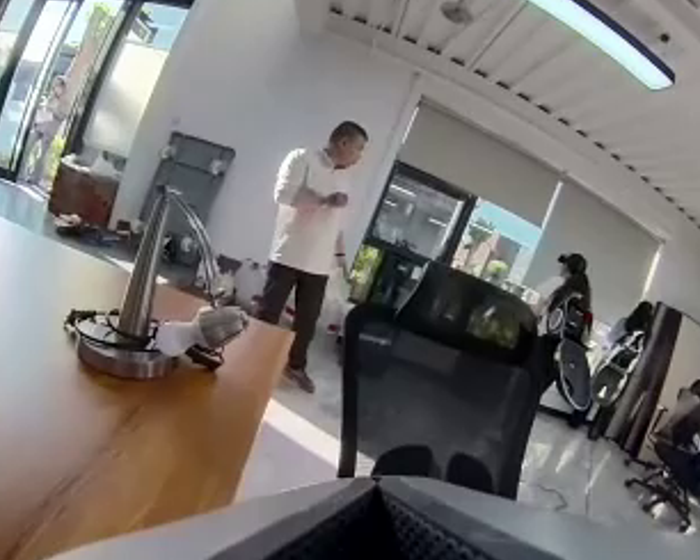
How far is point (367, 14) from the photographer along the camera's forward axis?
2.805 m

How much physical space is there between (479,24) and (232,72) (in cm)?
229.2

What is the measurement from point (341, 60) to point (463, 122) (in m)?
1.395

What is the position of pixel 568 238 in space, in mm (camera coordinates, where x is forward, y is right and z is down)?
(3590, 2541, -521)

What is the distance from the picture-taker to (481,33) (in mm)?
2421

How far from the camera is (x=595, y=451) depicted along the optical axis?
291.7cm

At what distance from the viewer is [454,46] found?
2798 mm

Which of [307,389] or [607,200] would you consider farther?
[607,200]

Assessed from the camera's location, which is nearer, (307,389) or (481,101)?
(307,389)

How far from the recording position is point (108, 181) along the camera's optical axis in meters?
3.139

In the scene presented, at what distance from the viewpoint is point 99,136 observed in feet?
11.144

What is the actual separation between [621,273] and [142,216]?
5.467 m

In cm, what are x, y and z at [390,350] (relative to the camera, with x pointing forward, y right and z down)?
(70.8, 8.4, 14.9)

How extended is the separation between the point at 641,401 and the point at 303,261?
4.234 m

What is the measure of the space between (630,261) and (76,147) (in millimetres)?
6853

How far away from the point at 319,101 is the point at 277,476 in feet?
10.371

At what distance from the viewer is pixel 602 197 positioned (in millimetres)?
3429

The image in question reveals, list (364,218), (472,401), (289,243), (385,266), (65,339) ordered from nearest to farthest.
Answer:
1. (65,339)
2. (472,401)
3. (289,243)
4. (385,266)
5. (364,218)

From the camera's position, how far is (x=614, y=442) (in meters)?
3.271

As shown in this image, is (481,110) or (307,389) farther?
(481,110)

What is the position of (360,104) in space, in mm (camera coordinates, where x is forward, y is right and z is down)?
(3203, 83, -1723)

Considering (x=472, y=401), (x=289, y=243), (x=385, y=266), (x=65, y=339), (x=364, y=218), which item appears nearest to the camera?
(x=65, y=339)

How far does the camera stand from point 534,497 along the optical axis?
1835 millimetres
